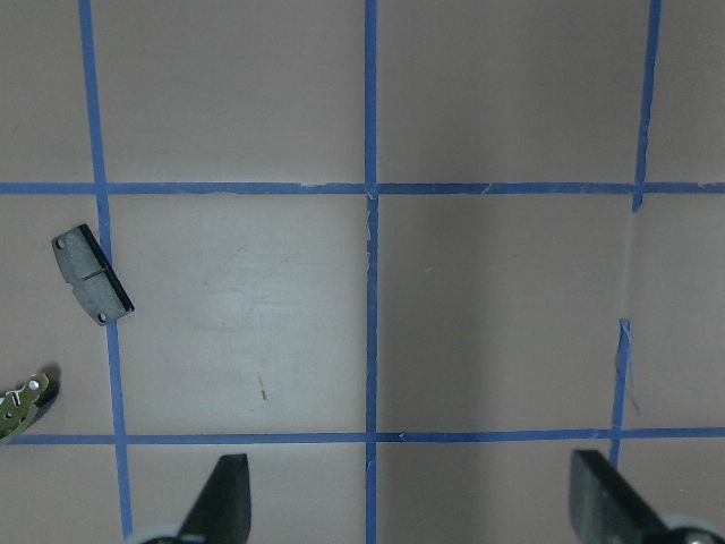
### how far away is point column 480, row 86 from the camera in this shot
45.9 centimetres.

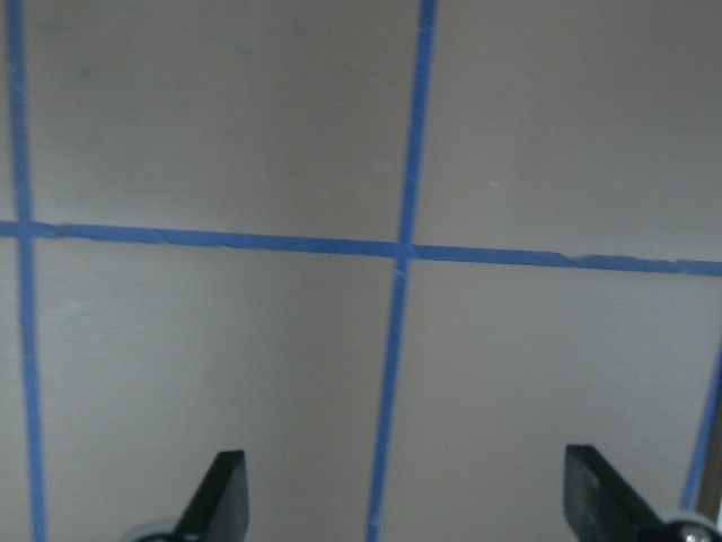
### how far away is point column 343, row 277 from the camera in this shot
33.8 centimetres.

